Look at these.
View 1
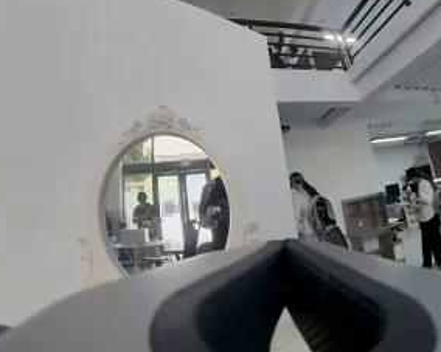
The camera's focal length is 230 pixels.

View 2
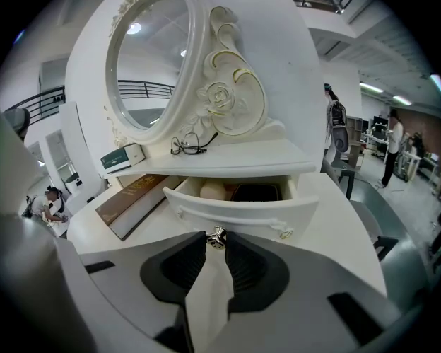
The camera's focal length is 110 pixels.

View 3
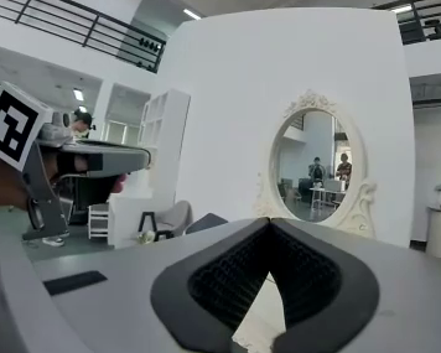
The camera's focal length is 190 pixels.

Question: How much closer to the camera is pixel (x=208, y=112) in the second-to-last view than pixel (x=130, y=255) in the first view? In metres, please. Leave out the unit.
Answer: 0.62

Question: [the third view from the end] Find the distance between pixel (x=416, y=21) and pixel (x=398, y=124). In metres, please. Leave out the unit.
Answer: 3.22

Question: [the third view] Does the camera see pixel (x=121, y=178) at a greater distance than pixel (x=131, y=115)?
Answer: nope

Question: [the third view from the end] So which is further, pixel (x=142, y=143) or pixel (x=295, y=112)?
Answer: pixel (x=295, y=112)

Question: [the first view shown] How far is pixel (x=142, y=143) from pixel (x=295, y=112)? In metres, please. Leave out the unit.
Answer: 2.62

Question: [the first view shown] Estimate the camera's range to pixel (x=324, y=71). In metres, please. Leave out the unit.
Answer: 2.69

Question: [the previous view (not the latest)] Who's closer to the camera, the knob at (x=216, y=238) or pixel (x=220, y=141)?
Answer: knob at (x=216, y=238)

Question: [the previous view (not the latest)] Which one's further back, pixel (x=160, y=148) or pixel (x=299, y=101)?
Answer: pixel (x=160, y=148)

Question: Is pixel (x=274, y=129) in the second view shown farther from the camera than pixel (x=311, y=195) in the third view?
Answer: nope

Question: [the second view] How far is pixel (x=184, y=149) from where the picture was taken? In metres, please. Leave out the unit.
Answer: 0.28

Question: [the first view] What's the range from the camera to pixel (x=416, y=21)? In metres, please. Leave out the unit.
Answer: 1.53

